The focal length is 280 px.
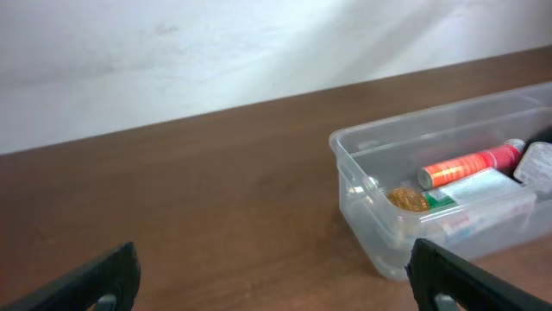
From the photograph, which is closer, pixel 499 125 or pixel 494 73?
pixel 499 125

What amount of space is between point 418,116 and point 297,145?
0.638ft

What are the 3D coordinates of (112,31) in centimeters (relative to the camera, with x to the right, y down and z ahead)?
(-28.4, -21.6, 47.9)

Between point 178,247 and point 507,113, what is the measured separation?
430mm

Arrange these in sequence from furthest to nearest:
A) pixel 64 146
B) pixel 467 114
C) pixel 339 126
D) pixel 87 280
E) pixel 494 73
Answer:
pixel 494 73 → pixel 64 146 → pixel 339 126 → pixel 467 114 → pixel 87 280

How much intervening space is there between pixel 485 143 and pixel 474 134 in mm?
29

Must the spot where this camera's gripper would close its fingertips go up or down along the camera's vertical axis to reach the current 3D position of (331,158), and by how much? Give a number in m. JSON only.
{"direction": "up", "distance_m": 0.031}

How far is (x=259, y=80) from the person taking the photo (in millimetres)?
590

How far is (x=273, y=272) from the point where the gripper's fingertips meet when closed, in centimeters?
20.4

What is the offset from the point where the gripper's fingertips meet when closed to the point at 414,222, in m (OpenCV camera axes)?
(0.106, 0.017, 0.117)

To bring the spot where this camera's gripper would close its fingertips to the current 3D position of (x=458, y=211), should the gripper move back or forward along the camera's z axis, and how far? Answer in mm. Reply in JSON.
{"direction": "forward", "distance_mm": 122}

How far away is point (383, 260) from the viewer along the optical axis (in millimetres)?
263

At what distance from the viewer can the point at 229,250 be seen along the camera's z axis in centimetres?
31.0

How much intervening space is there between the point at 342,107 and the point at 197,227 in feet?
1.19

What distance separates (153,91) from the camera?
54.9 cm

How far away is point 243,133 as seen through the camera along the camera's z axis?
0.51 metres

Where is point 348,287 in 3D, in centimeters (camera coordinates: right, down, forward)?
(6.8, 12.3, 26.2)

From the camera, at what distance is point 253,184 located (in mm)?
396

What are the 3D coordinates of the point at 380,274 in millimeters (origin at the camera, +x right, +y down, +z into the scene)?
(101, 114, 269)

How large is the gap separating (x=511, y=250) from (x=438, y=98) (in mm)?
348

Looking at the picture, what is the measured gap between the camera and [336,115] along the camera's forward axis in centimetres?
53.3

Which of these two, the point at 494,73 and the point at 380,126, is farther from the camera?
the point at 494,73

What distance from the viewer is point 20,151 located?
545 mm

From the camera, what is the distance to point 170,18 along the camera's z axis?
48.9 cm

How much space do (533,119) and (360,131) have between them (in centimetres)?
24.3

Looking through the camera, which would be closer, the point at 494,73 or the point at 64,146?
the point at 64,146

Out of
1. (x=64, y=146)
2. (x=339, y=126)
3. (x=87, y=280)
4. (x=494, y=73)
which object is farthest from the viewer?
(x=494, y=73)
